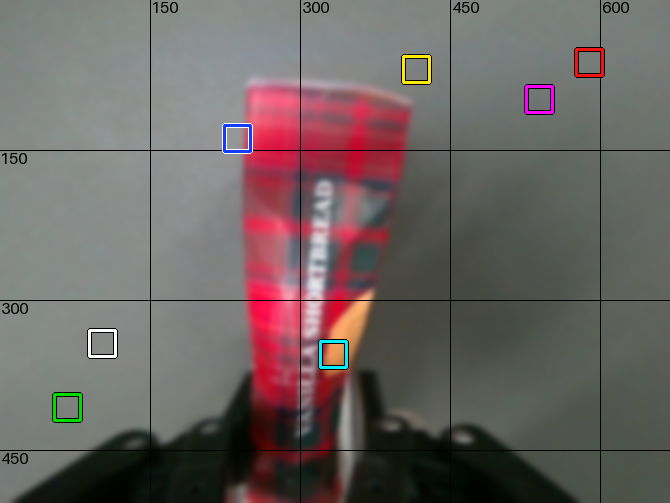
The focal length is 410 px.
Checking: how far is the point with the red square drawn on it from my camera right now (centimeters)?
19 cm.
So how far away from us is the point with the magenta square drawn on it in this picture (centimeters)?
20 cm.
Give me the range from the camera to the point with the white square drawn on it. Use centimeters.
21 cm.
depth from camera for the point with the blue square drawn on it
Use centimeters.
19 cm.
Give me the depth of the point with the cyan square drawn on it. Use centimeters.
12 cm.
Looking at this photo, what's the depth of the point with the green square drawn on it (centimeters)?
22 cm.
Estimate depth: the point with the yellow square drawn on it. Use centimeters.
19 cm.
